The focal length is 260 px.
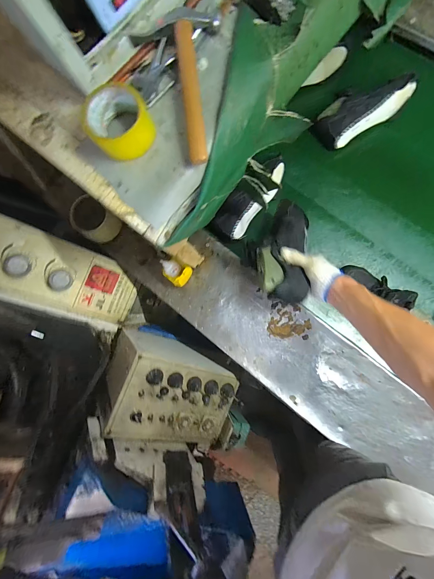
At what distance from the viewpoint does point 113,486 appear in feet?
1.861

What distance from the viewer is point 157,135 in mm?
421

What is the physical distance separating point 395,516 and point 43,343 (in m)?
0.786

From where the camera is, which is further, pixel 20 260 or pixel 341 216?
pixel 341 216

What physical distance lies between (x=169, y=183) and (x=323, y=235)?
50.4cm

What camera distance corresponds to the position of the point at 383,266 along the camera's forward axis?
2.376 ft

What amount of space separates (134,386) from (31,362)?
264mm

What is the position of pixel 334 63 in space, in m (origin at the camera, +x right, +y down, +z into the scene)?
(0.337, -0.646, 0.756)

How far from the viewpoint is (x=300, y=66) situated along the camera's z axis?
43.3cm

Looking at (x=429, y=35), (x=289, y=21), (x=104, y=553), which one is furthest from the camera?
(x=429, y=35)

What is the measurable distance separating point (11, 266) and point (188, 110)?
569 millimetres

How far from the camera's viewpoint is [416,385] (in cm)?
37.2

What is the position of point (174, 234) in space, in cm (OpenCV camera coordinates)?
(-7.7, -9.8, 47.2)

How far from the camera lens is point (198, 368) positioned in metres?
0.730

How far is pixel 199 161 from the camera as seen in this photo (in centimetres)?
38.6

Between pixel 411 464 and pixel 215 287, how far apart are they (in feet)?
2.066

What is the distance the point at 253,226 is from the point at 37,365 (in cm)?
67.9

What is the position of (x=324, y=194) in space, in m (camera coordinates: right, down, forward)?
(0.305, -0.269, 0.749)

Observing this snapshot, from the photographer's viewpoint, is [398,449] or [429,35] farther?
[429,35]

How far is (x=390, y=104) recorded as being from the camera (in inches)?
27.15

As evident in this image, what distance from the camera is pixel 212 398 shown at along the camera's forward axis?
774mm

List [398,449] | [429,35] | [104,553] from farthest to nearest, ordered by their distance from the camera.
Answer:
1. [429,35]
2. [398,449]
3. [104,553]

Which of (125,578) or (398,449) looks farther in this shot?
(398,449)
